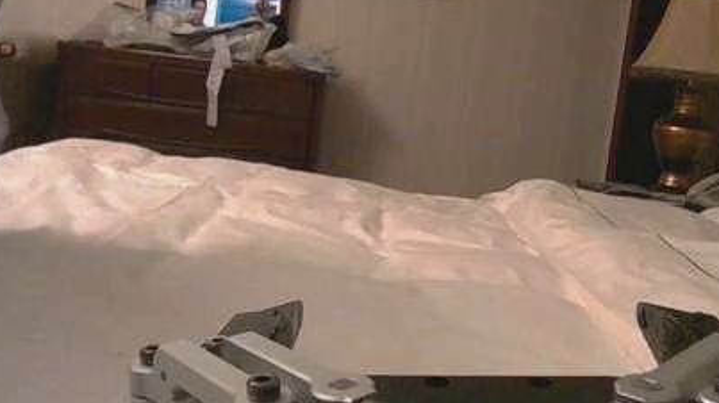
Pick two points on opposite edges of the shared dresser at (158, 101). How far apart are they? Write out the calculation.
Physical span: about 115.8 cm
Endpoints: (59, 88), (319, 123)
Apparent span = sqrt((319 - 59)^2 + (123 - 88)^2) = 262 px
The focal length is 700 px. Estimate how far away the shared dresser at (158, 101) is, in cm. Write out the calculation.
Distance from the camera = focal length * physical span / apparent span = 700 * 115.8 / 262 = 309.4 cm
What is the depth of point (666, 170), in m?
2.61
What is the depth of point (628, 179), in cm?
374.7
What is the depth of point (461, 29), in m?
3.78
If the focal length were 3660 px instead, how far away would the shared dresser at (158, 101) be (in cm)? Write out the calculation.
Distance from the camera = focal length * physical span / apparent span = 3660 * 115.8 / 262 = 1617.7 cm
